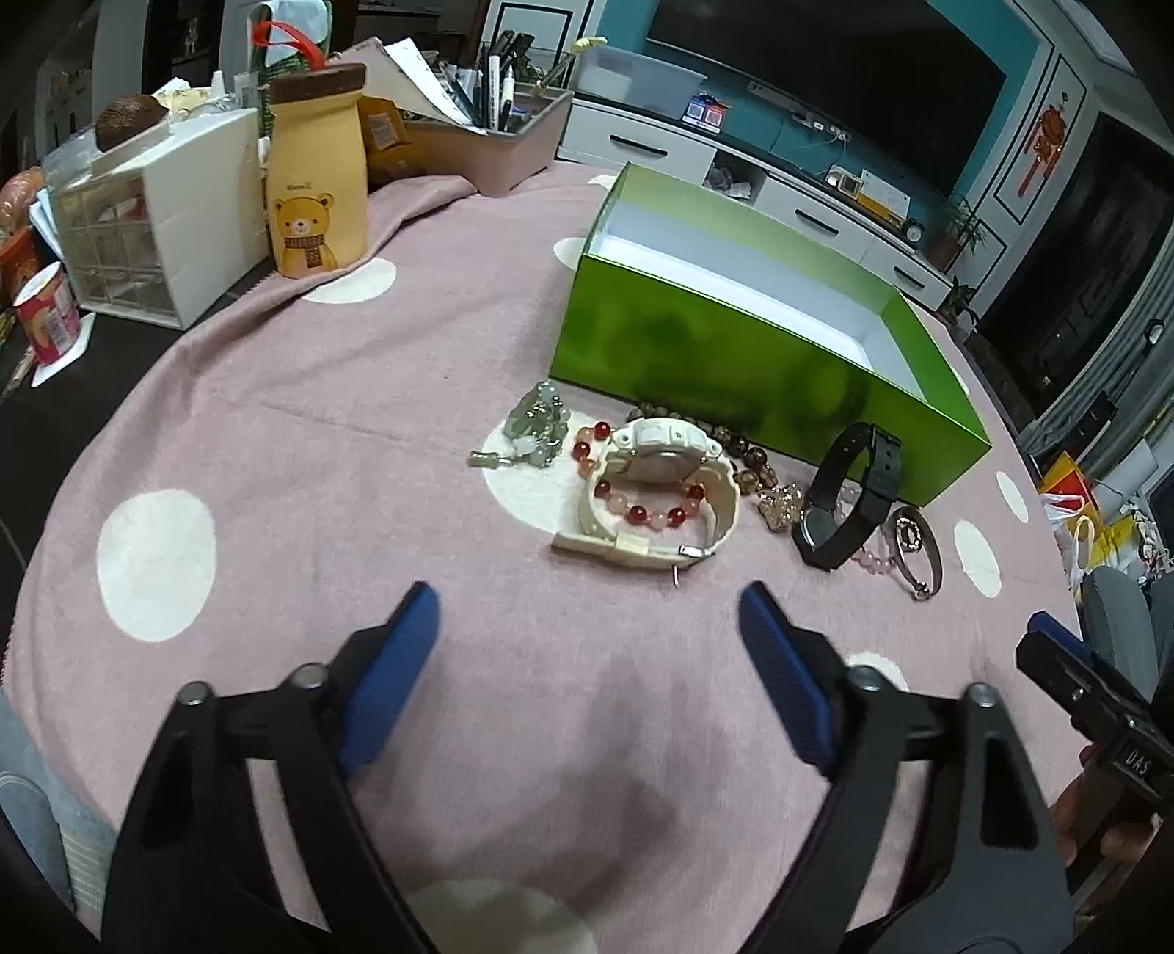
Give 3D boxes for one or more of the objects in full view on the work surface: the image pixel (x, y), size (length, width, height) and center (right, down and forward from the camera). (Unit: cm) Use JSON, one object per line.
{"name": "white wristwatch", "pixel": [660, 450], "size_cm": [7.3, 5.0, 4.0], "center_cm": [2.9, 1.1, 17.7]}

